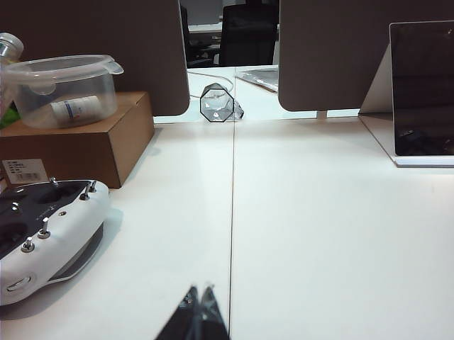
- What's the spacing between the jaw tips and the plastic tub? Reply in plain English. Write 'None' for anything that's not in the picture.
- It measures 446 millimeters.
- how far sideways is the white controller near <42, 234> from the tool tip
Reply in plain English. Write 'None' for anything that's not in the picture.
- About 163 millimeters left, I think.
